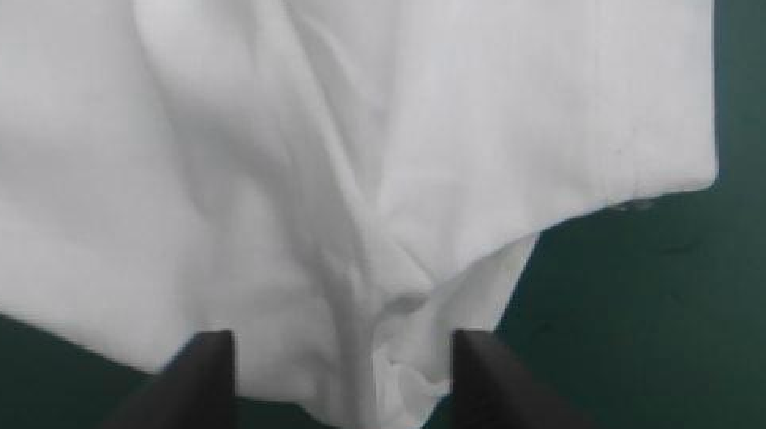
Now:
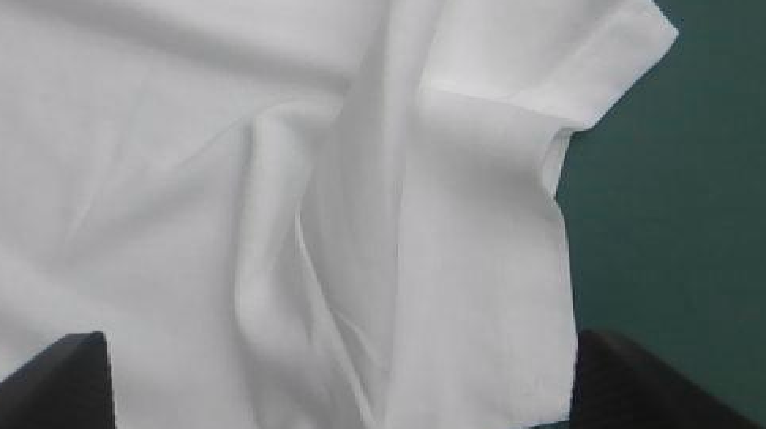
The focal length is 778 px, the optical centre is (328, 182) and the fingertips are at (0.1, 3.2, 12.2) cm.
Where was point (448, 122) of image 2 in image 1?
out of view
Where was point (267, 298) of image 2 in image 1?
out of view
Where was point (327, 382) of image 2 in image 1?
[284, 132]
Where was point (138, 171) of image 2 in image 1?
out of view
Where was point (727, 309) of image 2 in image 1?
out of view
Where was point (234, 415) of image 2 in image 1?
[150, 183]
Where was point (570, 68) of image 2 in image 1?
out of view
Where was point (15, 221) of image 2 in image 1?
out of view
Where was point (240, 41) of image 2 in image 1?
out of view
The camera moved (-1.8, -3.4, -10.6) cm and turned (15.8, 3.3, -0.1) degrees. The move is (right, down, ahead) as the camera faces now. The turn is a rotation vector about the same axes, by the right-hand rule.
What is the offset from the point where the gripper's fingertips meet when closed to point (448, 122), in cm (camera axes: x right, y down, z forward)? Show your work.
Match in image 1: out of view, so can't triangulate
Depth by eye ≈ 26.7 cm
Right of the camera = (x − centre x) × depth ÷ focal length = (448 − 328) × 26.7 ÷ 778 = 4.1 cm
Down from the camera = (y − centre y) × depth ÷ focal length = (122 − 182) × 26.7 ÷ 778 = -2.1 cm
From the fingertips = (right, down, depth) − fingertips = (4.1, -2.1, 26.7) − (0.1, 3.2, 12.2) = (4.0, -5.3, 14.5) cm
Is that point where the fingertips would close? no
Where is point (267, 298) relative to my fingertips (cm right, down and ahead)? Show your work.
Match in image 1: out of view, so can't triangulate
Depth by eye ≈ 27.4 cm
Right of the camera = (x − centre x) × depth ÷ focal length = (267 − 328) × 27.4 ÷ 778 = -2.1 cm
Down from the camera = (y − centre y) × depth ÷ focal length = (298 − 182) × 27.4 ÷ 778 = 4.1 cm
From the fingertips = (right, down, depth) − fingertips = (-2.1, 4.1, 27.4) − (0.1, 3.2, 12.2) = (-2.2, 0.9, 15.2) cm
Is that point where the fingertips would close? no
